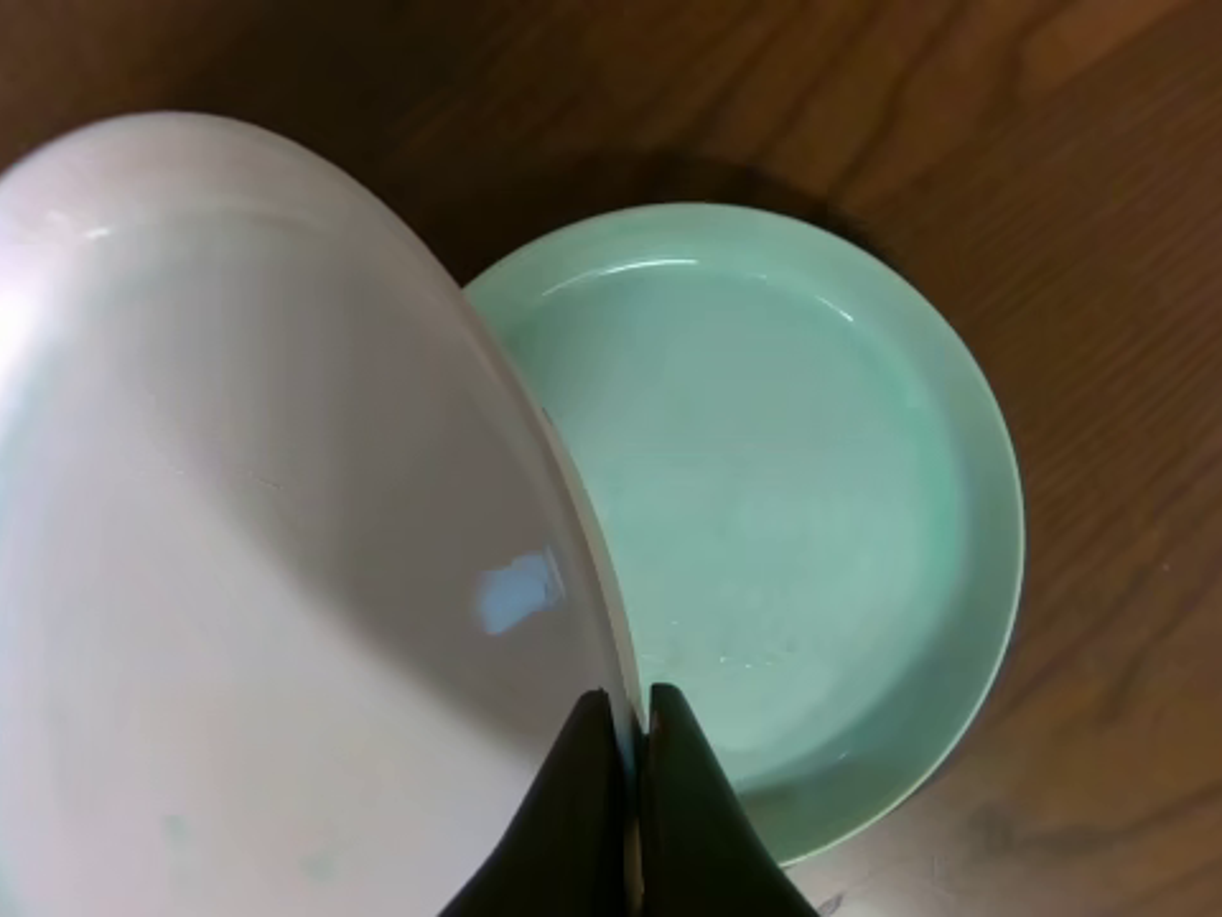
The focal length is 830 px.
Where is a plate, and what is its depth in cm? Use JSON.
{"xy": [757, 383], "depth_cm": 24.4}
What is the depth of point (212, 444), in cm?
14.6
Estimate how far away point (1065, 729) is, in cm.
26.0
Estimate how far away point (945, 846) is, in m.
0.261
